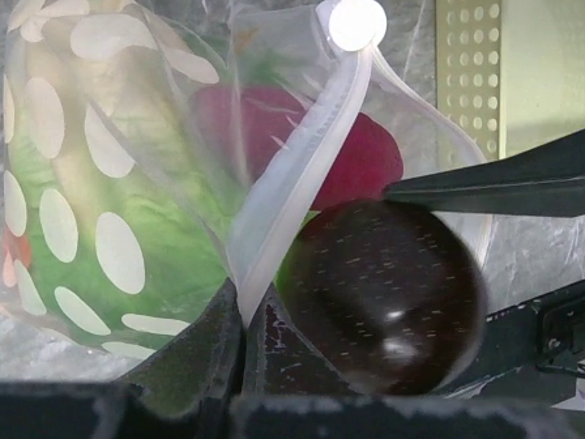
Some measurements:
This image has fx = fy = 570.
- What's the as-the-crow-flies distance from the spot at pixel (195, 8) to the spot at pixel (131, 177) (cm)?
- About 19.3 centimetres, straight-line.
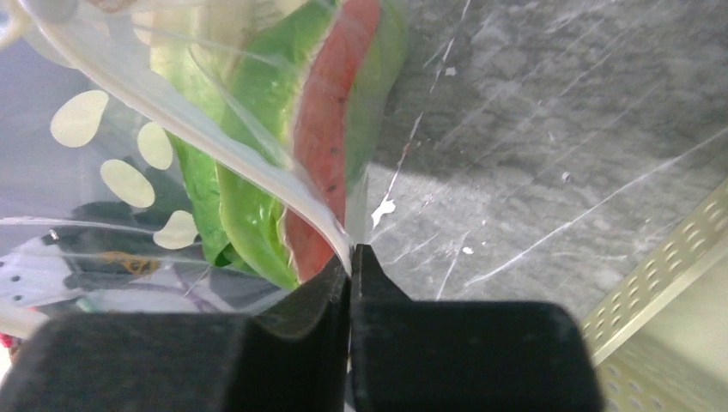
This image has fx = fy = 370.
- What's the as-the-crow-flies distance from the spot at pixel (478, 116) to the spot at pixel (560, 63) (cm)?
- About 6.2 centimetres, straight-line.
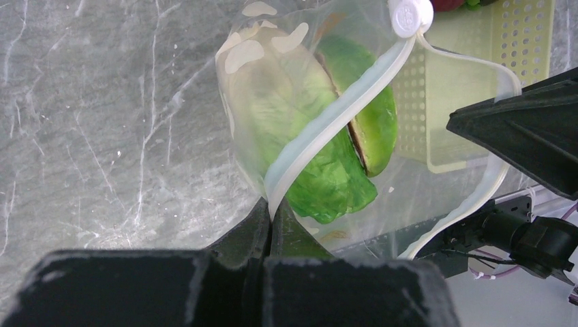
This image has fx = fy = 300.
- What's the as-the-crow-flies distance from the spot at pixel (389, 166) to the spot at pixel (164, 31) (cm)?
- About 36.4 centimetres, straight-line.
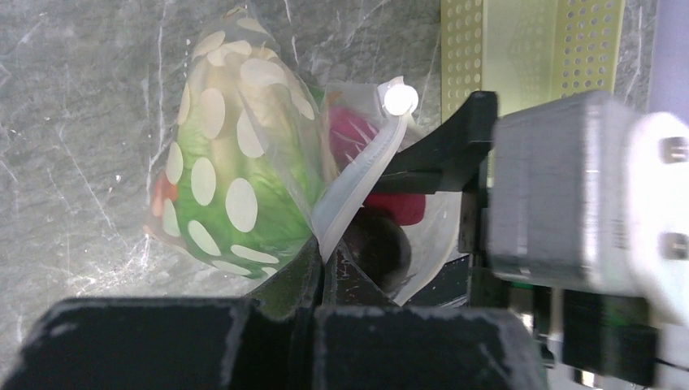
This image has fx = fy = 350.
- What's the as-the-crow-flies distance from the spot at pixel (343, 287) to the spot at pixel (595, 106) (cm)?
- About 8.5 centimetres, straight-line.
